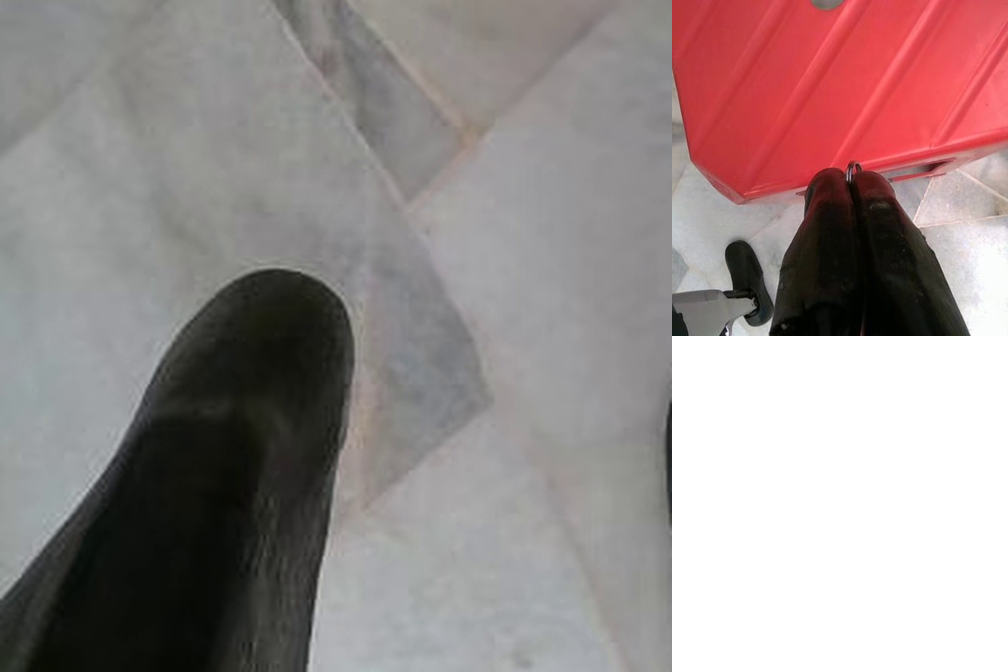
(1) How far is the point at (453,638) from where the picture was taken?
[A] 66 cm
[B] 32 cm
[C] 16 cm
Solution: A
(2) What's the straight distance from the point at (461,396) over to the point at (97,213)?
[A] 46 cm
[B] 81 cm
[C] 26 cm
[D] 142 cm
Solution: C
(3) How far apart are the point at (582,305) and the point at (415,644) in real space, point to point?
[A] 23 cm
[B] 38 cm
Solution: A
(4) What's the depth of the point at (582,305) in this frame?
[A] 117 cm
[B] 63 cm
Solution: B
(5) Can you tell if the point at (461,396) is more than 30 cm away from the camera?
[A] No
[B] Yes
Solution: B
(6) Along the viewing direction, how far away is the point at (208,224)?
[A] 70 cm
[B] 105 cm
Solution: A
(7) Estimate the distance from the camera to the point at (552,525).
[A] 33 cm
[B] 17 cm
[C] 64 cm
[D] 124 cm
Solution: C
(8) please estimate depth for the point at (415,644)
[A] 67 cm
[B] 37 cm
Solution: A
